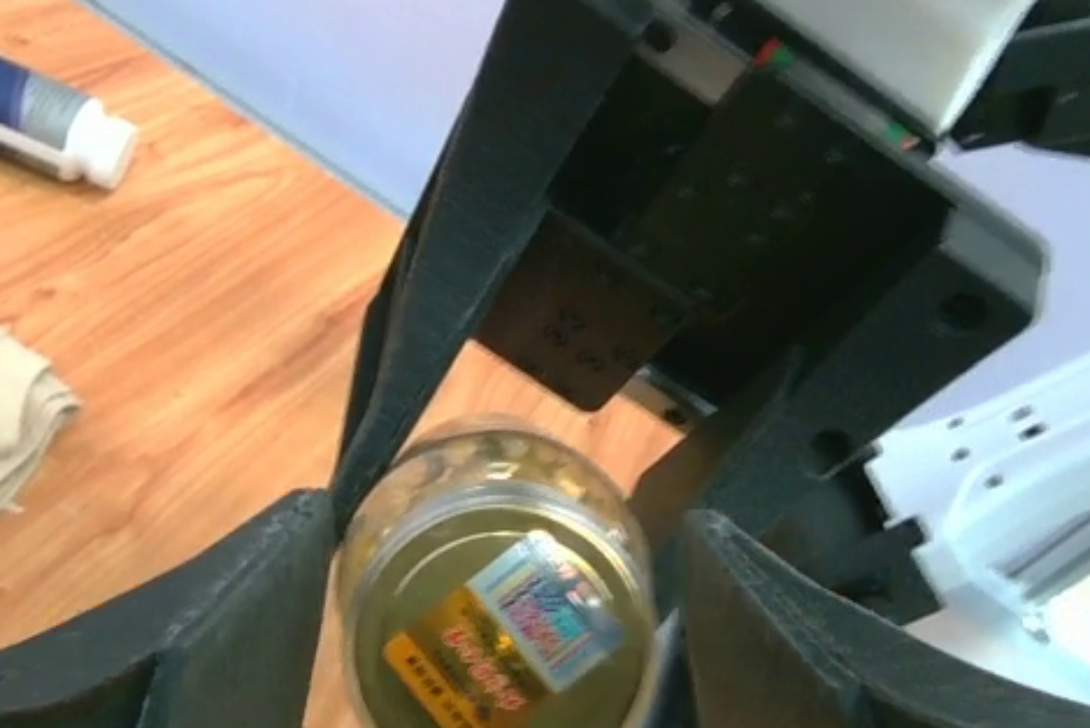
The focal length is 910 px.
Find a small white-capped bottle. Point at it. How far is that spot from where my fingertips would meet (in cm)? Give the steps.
Where the fingertips would meet: pixel (502, 523), depth ≈ 14.9 cm
Small white-capped bottle: pixel (15, 112), depth ≈ 49.4 cm
Forward = object depth - fingertip depth = 49.4 - 14.9 = 34.5 cm
Right of the fingertips ≈ -27.0 cm
Down from the fingertips ≈ -18.2 cm
Distance = √(forward² + right² + down²) = √(34.5² + (-27.0)² + (-18.2)²) = 47.4 cm
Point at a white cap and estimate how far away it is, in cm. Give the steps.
Position in the image: (108, 140)
Edge pixels: (86, 177), (116, 117)
Size in the image = √((116 - 86)² + (177 - 117)²) = 67 px
Real size ≈ 3.9 cm
Distance = focal length · real size / size in the image = 910 · 3.9 / 67 = 53.0 cm
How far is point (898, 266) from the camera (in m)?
0.15
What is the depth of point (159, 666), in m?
0.08
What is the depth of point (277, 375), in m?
0.51
